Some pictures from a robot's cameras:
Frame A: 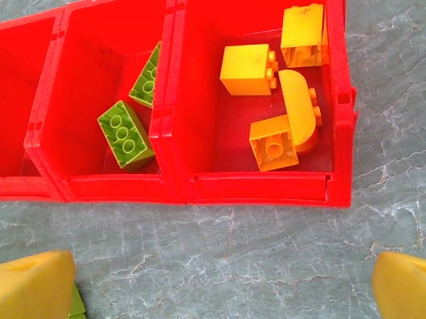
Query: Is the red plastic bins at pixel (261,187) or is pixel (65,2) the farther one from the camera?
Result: pixel (65,2)
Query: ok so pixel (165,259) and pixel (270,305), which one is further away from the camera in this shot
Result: pixel (165,259)
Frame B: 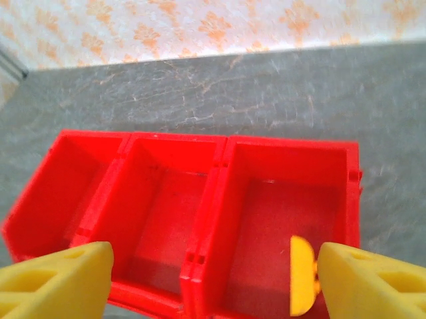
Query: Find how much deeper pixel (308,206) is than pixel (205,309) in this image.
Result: 7.2 cm
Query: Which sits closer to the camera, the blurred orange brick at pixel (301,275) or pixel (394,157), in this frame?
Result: the blurred orange brick at pixel (301,275)
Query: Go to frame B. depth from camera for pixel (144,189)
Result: 32.7 cm
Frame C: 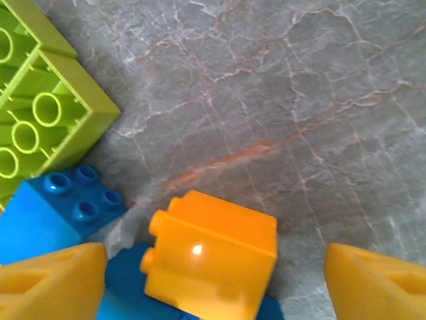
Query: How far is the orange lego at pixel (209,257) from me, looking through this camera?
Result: 8.8 cm
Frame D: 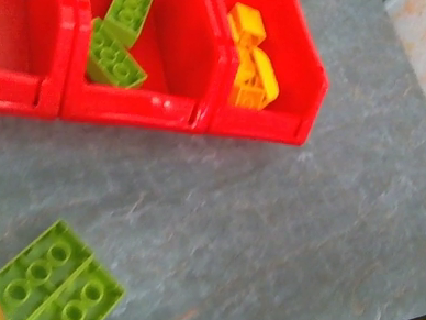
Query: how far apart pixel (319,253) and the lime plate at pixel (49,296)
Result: 26.4 cm
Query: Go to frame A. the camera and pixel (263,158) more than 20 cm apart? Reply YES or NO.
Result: YES
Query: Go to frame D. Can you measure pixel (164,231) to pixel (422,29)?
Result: 69.6 cm
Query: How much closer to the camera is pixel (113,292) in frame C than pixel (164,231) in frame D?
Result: 24.0 cm
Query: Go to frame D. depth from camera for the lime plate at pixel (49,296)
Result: 24.7 cm
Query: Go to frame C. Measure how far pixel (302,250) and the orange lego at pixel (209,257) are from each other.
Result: 4.5 cm
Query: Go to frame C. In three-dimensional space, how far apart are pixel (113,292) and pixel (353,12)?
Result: 13.2 cm
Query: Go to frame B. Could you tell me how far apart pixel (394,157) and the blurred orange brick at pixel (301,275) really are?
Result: 17.4 cm
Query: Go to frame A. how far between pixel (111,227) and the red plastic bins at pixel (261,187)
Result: 16.4 cm
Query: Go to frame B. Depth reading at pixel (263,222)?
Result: 28.7 cm
